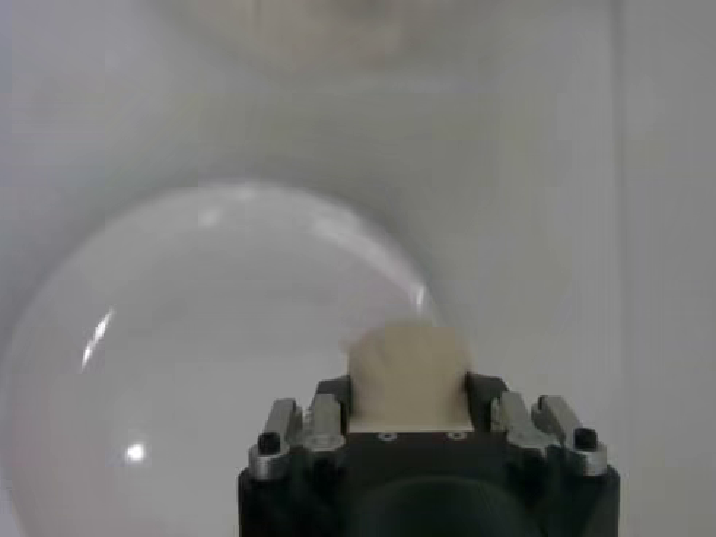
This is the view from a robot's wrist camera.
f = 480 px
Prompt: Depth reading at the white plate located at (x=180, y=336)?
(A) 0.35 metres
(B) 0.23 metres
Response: A

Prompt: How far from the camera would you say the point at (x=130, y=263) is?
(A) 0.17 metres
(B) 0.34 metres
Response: B

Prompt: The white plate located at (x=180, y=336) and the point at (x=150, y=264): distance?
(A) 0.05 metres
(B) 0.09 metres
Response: A

